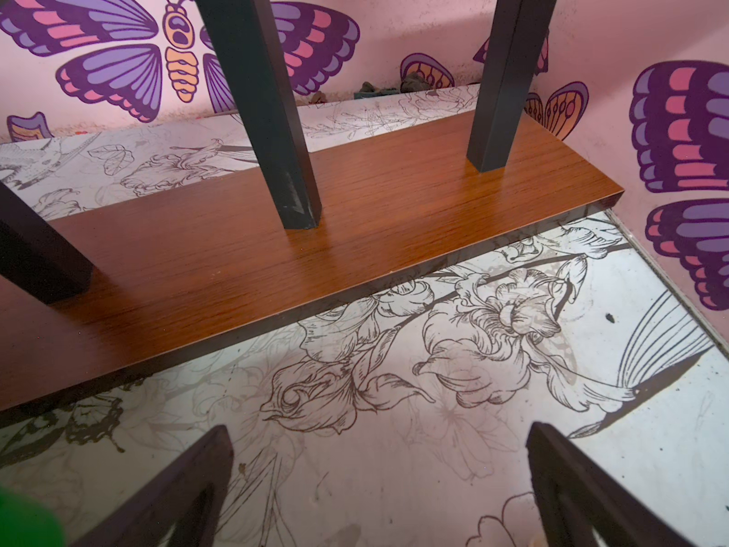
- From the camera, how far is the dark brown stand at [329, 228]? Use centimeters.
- 22.8cm
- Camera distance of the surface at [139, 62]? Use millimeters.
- 358mm
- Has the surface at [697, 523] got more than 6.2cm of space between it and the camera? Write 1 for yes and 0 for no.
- 1
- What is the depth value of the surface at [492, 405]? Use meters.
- 0.162m
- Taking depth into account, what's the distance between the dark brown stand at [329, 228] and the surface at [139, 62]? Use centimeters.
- 32.5cm
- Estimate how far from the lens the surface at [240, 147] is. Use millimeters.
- 328mm
